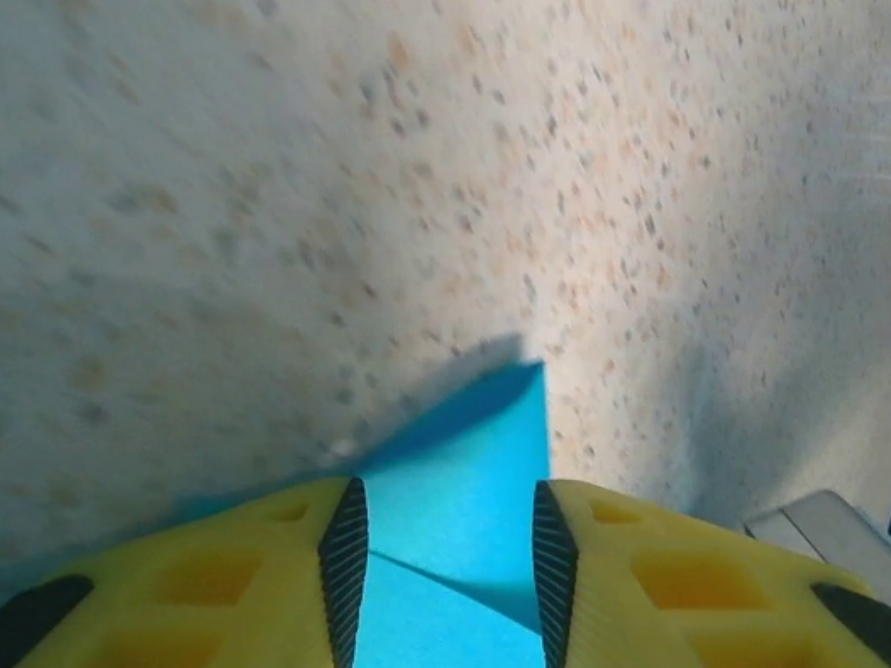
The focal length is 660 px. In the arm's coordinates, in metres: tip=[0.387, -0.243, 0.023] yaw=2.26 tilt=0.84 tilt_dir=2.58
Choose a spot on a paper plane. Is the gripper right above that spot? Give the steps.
Paper plane: pixel (456, 558)
Going straight down, the gripper lands at: (389, 477)
Offset right in the picture ≈ 0.015 m
Offset up in the picture ≈ -0.023 m
Picture right, in the arm's axes = (cos(yaw), sin(yaw)) = (cos(2.26), sin(2.26)) = (-0.636, 0.772)
Picture up, in the arm's axes = (-sin(yaw), cos(yaw)) = (-0.772, -0.636)
Move = offset right × picture right + offset up × picture up = 0.015 × (-0.636, 0.772) + (-0.023) × (-0.772, -0.636) = (0.008, 0.026) m
Goal = tip + move = (0.387, -0.243) + (0.008, 0.026) = (0.395, -0.217) m
Length of the move = √(0.008² + 0.026²) = 0.027 m
Lined up (within 0.02 m)? 0.027 ≥ 0.02, so no
